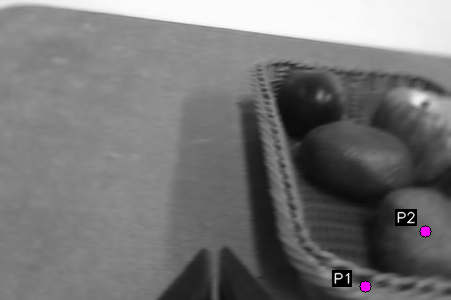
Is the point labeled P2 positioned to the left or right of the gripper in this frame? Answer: The side of the gripper that the point labeled P2 is on is the right.
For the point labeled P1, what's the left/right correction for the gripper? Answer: With respect to the gripper tips, the lateral displacement of the point labeled P1 is 6.7 cm to the right.
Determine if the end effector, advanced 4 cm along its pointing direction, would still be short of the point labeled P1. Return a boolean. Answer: True
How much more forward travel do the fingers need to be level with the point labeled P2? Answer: The forward distance from the fingertips along the approach axis to the point labeled P2 is 12.0 cm.
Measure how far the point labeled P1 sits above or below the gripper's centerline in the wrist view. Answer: The TCP, moving up or down in the tool frame to center on the point labeled P1, needs to go 5.6 cm down.
